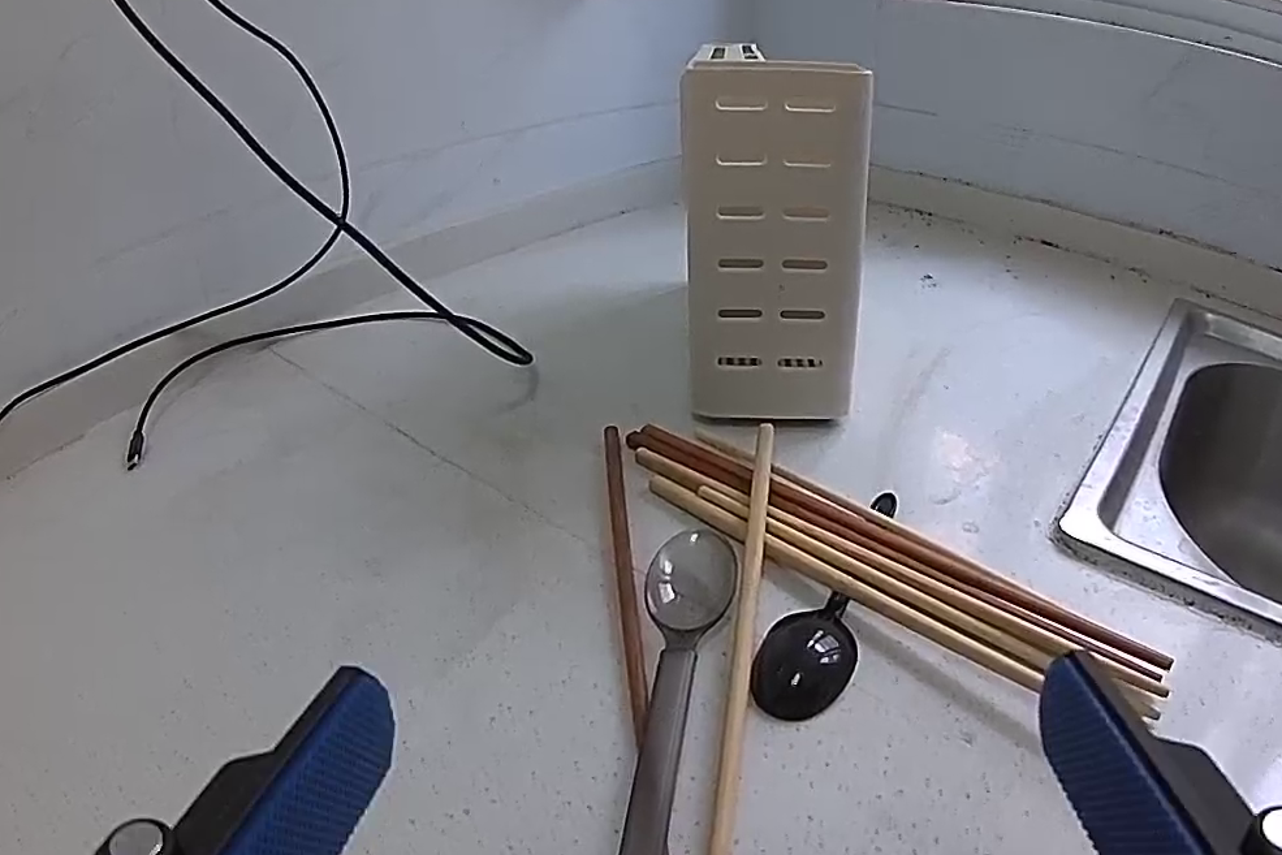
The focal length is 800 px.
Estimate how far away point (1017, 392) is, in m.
0.420
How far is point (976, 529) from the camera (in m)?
0.318
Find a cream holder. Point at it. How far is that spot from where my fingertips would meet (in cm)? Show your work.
Where the fingertips would meet: pixel (717, 662), depth ≈ 13.1 cm
Cream holder: pixel (777, 237), depth ≈ 33.1 cm
Ahead = object depth − fingertip depth = 33.1 − 13.1 = 20.0 cm
Right of the fingertips ≈ 2.5 cm
Down from the fingertips ≈ -12.7 cm
Distance = √(ahead² + right² + down²) = √(20.0² + 2.5² + (-12.7)²) = 23.8 cm
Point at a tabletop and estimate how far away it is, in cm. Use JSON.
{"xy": [340, 557], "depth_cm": 29.7}
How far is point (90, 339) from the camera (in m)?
0.373
